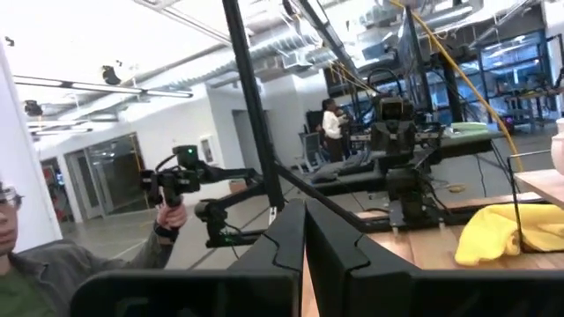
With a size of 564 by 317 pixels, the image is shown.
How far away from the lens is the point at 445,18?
4350 mm

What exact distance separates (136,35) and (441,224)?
416.6cm

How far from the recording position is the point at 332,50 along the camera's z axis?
4.309 meters

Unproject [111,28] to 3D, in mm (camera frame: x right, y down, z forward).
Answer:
(-2041, -1600, 3450)

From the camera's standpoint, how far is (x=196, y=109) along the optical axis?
4.870 meters

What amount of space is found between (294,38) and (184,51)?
65.81 inches

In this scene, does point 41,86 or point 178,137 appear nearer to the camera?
point 41,86

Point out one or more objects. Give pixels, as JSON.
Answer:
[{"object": "person", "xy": [18, 263]}]

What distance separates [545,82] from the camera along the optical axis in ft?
14.240

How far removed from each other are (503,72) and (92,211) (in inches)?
284.28

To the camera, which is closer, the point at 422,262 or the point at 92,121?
the point at 422,262

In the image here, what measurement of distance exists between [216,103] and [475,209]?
15.355ft

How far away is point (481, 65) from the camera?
458.3 cm

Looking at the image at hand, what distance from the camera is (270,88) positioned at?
488.7 cm

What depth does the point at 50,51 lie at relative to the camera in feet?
11.478

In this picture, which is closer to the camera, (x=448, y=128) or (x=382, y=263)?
(x=382, y=263)

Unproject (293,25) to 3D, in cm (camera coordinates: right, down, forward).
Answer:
(20.6, -189.9, 401.2)

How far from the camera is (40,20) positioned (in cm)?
303.5
